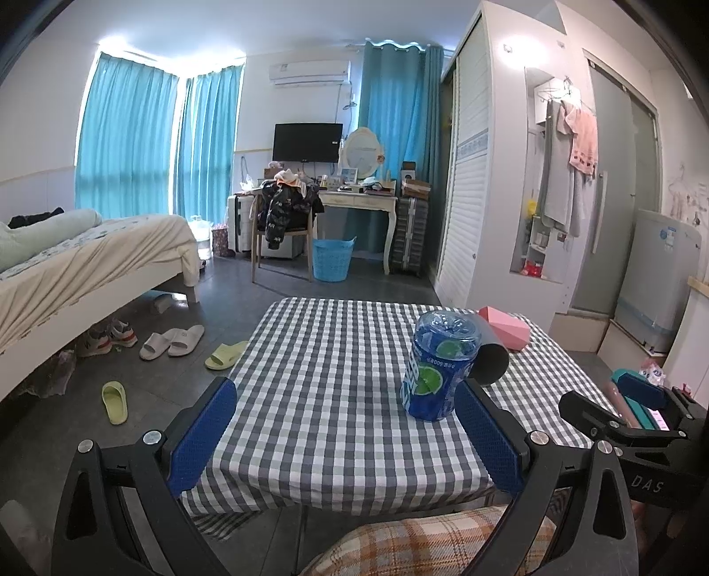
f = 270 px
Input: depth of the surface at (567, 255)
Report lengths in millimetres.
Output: I'd estimate 1134 mm.
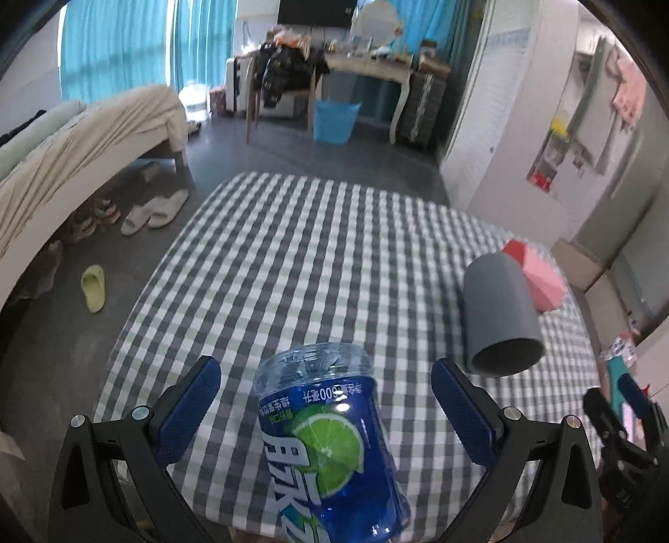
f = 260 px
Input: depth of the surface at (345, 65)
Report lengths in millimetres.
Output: I'd estimate 1459 mm.
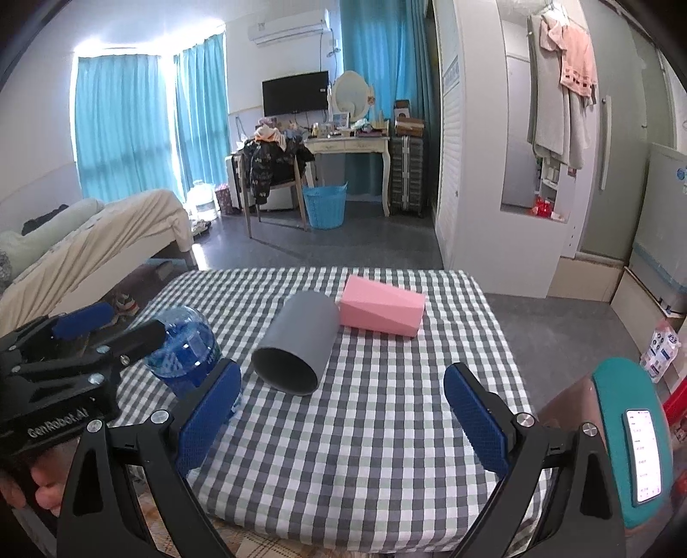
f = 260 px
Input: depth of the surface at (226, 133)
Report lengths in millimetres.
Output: I'd estimate 2629 mm.
